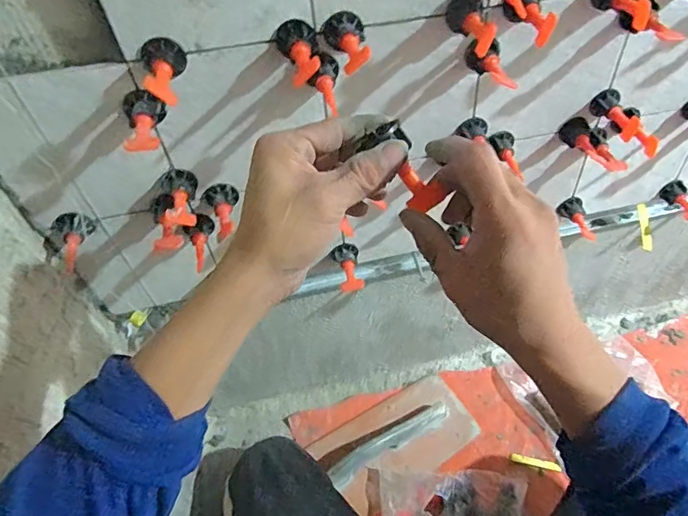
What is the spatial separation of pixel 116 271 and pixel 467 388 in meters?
0.625

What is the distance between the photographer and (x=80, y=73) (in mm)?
403

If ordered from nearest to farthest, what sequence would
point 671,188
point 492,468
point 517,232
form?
point 517,232
point 671,188
point 492,468

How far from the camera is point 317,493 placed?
702mm

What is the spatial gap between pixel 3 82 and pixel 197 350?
271mm

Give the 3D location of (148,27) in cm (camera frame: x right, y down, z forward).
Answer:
(-14.4, -17.2, 38.3)

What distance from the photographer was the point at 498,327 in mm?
283

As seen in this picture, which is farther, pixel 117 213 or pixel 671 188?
pixel 671 188

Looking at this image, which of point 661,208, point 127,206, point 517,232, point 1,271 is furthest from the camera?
point 661,208

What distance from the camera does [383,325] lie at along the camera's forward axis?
80.5cm

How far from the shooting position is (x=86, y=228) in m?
0.507

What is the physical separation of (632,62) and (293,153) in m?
0.400

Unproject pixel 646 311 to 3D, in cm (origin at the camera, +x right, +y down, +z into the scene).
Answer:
(59.6, 10.6, 94.6)

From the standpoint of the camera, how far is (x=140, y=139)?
1.300 ft

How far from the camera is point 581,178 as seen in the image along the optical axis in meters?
0.602

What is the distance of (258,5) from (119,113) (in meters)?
0.147

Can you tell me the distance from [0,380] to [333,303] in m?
0.414

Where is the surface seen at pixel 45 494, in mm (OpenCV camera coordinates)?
(-150, 120, 269)

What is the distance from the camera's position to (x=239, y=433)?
35.66 inches

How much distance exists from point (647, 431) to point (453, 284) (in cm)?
13.1

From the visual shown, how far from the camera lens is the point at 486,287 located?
277mm

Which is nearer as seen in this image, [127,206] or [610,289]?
[127,206]

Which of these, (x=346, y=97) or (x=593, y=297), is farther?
(x=593, y=297)
